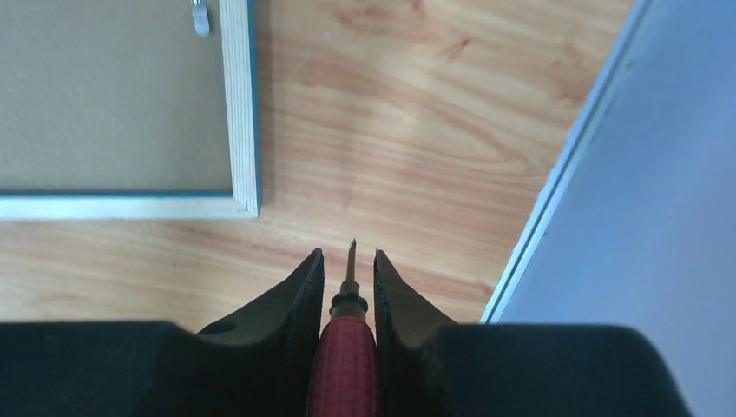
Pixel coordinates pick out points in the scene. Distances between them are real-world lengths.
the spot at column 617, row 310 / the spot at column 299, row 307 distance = 10.7 inches
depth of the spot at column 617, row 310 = 10.5 inches
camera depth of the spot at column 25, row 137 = 8.7 inches
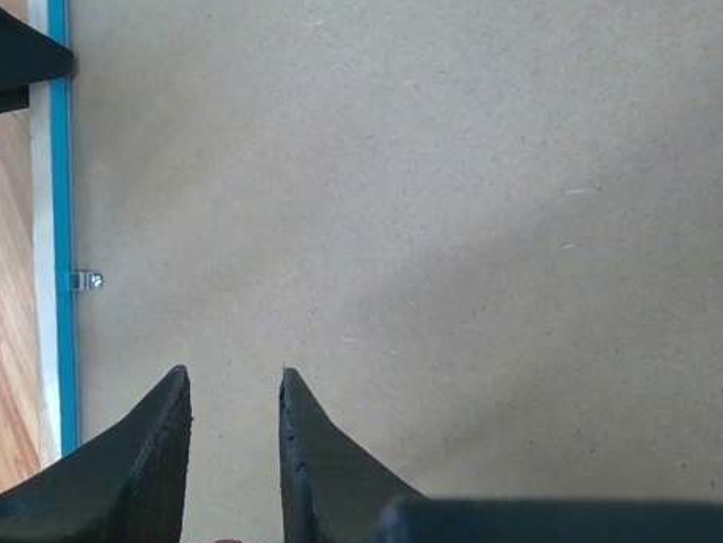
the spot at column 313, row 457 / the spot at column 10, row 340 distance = 10.8 inches
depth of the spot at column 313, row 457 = 3.6 inches
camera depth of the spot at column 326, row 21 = 8.8 inches
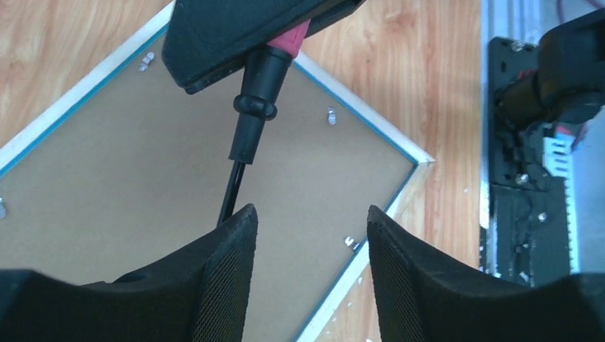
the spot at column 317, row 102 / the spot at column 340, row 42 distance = 3.5 inches
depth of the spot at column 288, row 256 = 14.1 inches
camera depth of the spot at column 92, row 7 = 15.2 inches
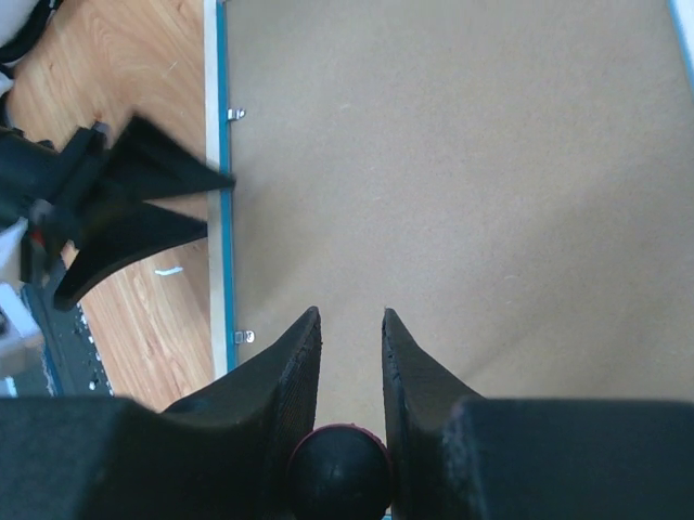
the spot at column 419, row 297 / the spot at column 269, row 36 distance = 9.8 inches
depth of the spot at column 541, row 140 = 10.2 inches
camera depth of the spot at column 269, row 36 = 14.9 inches
